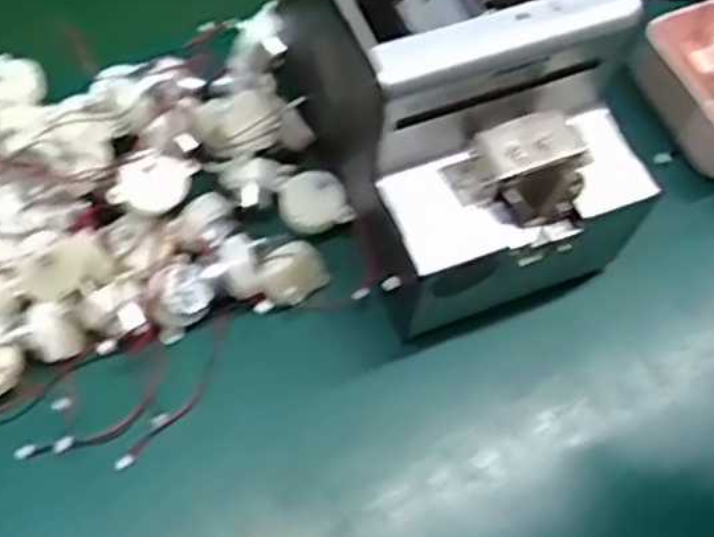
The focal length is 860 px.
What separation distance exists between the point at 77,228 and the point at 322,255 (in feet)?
0.423

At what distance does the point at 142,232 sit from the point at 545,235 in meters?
0.201

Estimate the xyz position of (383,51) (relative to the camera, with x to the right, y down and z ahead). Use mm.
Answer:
(11, -89, 349)

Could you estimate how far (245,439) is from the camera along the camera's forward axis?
16.93 inches

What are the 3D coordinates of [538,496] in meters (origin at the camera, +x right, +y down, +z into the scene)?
(0.089, 0.111, 0.434)

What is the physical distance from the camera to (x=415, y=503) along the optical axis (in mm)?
423

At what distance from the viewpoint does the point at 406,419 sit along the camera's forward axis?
43.8 cm

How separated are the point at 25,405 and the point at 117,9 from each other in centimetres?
39.3

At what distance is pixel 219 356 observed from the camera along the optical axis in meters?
0.447

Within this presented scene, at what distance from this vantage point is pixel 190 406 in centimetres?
43.2

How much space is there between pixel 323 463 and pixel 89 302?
0.454 feet

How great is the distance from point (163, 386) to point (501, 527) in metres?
0.178

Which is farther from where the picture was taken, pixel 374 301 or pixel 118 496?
pixel 374 301

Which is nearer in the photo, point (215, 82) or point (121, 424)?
point (121, 424)

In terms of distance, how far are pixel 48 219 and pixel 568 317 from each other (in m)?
0.272

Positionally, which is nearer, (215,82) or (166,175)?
(166,175)

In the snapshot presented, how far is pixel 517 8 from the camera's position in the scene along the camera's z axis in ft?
1.193

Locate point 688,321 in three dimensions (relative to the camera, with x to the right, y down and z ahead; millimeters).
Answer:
(177, 28, 468)

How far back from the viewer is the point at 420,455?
431mm

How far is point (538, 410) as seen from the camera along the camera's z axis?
44.1 cm

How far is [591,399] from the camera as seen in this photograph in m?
0.447
